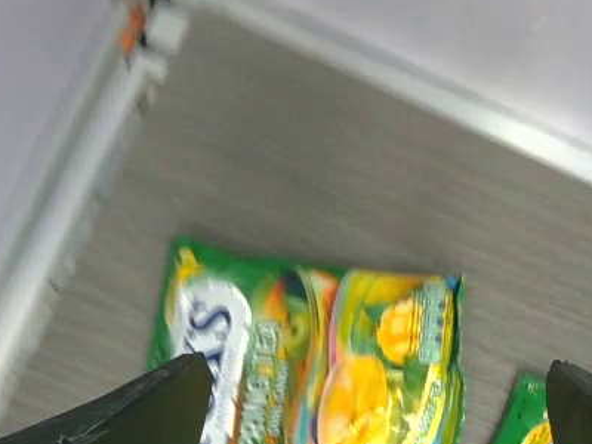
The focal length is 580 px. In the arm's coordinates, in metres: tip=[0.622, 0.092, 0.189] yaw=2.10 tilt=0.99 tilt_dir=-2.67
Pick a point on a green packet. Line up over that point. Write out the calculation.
Green packet: at (335, 412)
Going straight down, the gripper lands at: (351, 367)
Error right in the image ≈ -0.008 m
Error up in the image ≈ -0.021 m
Image right, in the arm's axes = (cos(yaw), sin(yaw)) = (cos(2.10), sin(2.10)) = (-0.505, 0.863)
Image up, in the arm's axes = (-sin(yaw), cos(yaw)) = (-0.863, -0.505)
Move = error right × image right + error up × image up = -0.008 × (-0.505, 0.863) + (-0.021) × (-0.863, -0.505) = (0.022, 0.004) m
Target = tip + move = (0.622, 0.092) + (0.022, 0.004) = (0.644, 0.096) m
Distance to move = √(0.022² + 0.004²) = 0.022 m
Lined up already (within 0.02 m)? 0.022 ≥ 0.02, so no
